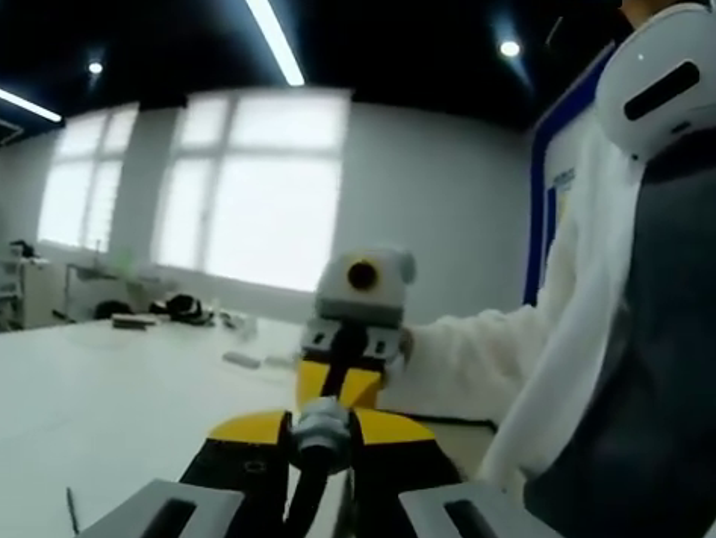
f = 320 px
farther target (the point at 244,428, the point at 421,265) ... point at 421,265
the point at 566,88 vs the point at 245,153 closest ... point at 566,88
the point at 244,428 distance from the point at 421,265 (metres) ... 2.47
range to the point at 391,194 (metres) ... 2.51
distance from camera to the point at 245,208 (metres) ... 2.55
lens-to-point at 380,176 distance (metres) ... 2.51
